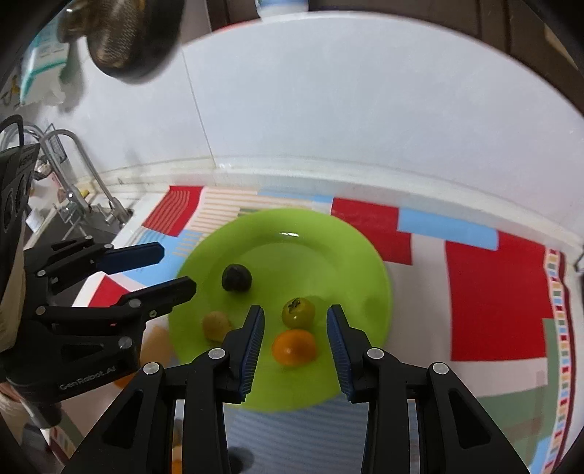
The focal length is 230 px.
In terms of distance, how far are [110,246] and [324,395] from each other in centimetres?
19.3

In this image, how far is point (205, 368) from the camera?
0.064 metres

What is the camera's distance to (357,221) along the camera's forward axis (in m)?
0.260

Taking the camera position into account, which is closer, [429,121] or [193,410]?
[193,410]

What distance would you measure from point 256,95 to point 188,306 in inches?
9.66

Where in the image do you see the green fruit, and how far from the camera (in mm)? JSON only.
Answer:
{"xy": [298, 312], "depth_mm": 177}

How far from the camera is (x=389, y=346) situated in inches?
6.91

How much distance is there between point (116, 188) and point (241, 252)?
44.8cm

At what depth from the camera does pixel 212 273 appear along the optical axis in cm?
23.2

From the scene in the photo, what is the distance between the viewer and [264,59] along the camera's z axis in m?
0.175

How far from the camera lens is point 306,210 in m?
0.263

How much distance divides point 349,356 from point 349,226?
0.180 m

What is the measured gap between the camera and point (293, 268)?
0.763 feet

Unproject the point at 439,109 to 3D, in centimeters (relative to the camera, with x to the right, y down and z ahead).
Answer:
(15.0, -14.7, 16.3)

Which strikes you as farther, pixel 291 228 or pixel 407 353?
pixel 291 228

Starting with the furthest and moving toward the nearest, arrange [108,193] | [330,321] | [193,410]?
[108,193], [330,321], [193,410]

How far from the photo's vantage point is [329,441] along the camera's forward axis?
0.425ft

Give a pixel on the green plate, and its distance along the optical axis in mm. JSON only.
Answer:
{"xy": [350, 255], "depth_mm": 223}

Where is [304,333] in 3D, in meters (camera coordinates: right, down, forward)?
(0.007, 0.063, 0.164)
